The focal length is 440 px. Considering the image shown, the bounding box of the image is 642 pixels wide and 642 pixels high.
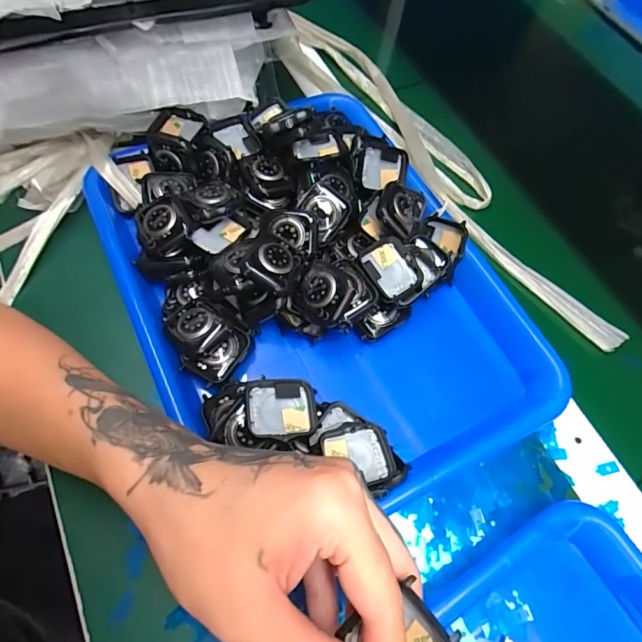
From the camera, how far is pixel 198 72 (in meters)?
0.340

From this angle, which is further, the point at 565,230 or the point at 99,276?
the point at 565,230

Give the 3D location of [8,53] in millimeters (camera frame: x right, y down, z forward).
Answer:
(-204, -175, 289)

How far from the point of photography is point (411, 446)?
0.983 feet

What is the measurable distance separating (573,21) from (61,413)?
0.835 meters

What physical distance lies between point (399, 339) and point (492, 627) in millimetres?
185

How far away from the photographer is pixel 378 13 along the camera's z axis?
36.57 inches

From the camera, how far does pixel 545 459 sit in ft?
0.996

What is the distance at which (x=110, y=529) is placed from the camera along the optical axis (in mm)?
267

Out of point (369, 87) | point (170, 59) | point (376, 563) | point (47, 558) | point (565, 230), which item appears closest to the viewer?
point (376, 563)

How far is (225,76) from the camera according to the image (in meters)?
0.347

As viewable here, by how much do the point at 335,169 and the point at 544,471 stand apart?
26.6cm

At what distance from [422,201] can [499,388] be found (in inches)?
6.17

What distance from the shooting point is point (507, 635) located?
252 mm

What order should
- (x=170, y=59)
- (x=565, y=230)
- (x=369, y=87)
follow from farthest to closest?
(x=565, y=230) → (x=369, y=87) → (x=170, y=59)

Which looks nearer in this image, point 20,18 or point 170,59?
point 20,18

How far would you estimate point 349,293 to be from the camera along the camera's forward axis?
0.286 meters

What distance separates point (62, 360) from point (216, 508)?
12.7cm

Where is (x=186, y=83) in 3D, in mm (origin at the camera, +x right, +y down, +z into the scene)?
(-105, -185, 344)

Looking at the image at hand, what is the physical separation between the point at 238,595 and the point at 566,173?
0.916 meters

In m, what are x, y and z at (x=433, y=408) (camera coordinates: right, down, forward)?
(0.080, 0.062, 0.313)

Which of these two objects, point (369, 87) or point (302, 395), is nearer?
point (302, 395)

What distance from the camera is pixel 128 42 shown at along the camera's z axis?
1.034 feet
